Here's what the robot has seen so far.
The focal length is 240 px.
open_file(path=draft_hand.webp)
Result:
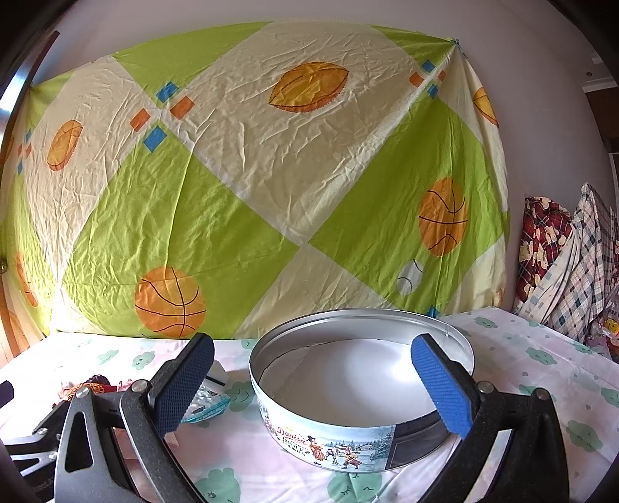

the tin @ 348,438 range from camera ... 14.0 cm
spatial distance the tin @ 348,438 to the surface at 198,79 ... 54.3 cm
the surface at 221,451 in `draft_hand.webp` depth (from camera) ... 17.1 cm
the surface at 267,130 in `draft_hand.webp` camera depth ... 33.7 cm
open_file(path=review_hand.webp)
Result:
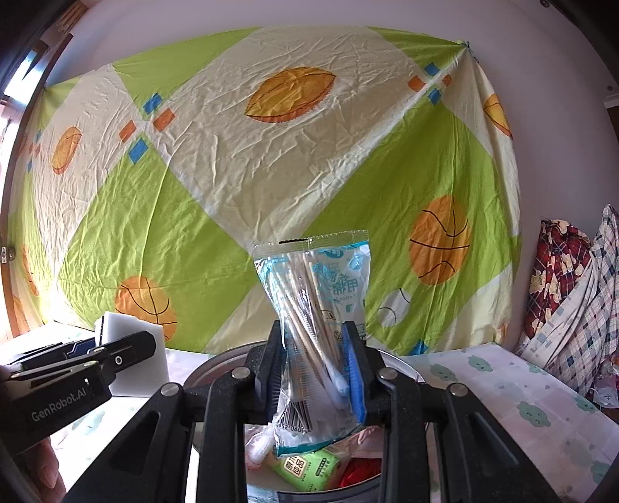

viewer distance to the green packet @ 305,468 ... 13.6 cm
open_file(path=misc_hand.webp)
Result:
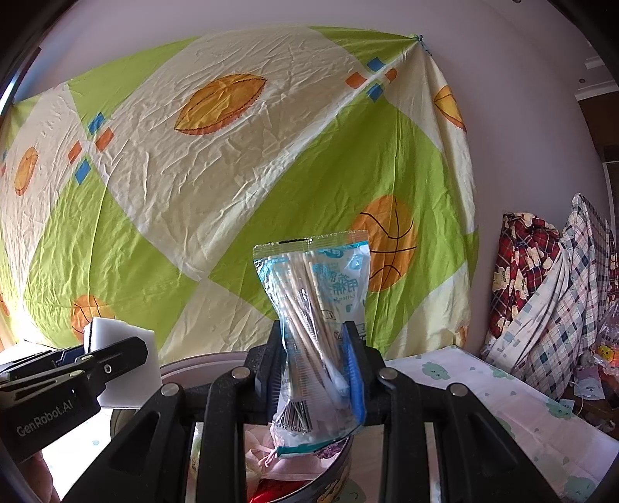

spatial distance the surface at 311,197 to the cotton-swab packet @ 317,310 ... 28.4 cm
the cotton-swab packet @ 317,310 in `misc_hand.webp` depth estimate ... 11.4 cm
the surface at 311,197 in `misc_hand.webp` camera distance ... 36.6 cm
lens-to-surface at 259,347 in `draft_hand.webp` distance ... 28.2 cm
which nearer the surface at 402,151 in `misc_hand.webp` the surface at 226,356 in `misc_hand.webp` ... The surface at 226,356 in `misc_hand.webp`
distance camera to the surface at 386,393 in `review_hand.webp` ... 7.1 cm
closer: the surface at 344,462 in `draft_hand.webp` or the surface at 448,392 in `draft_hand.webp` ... The surface at 448,392 in `draft_hand.webp`
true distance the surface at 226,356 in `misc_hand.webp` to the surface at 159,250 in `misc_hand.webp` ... 19.2 cm
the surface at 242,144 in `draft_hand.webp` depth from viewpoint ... 33.4 cm
